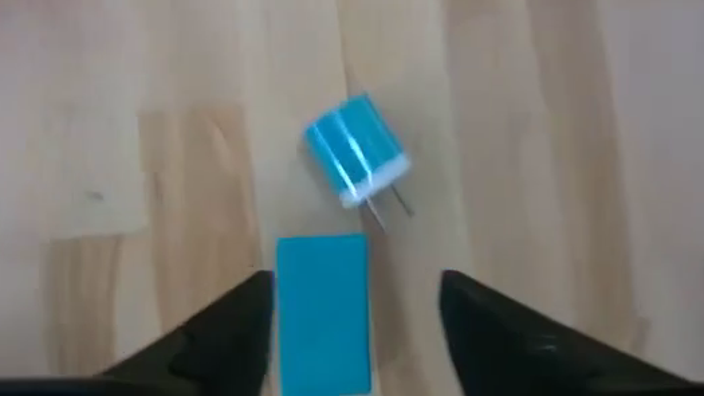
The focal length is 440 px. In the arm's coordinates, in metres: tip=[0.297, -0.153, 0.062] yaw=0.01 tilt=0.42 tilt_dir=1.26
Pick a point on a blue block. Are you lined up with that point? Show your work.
Blue block: at (322, 263)
Where the gripper would land: (330, 270)
Gap right in the image ≈ -0.003 m
Gap up in the image ≈ 0.002 m
Image right, in the arm's axes = (cos(yaw), sin(yaw)) = (cos(0.01), sin(0.01)) = (1.000, 0.010)
Image up, in the arm's axes = (-sin(yaw), cos(yaw)) = (-0.010, 1.000)
Move = gap right * image right + gap up * image up = -0.003 * (1.000, 0.010) + 0.002 * (-0.010, 1.000) = (-0.003, 0.002) m
Target = tip + move = (0.297, -0.153) + (-0.003, 0.002) = (0.294, -0.151) m
Length of the move = sqrt((-0.003)^2 + 0.002^2) = 0.004 m
Lined up (within 0.02 m)? 0.004 < 0.02, so yes
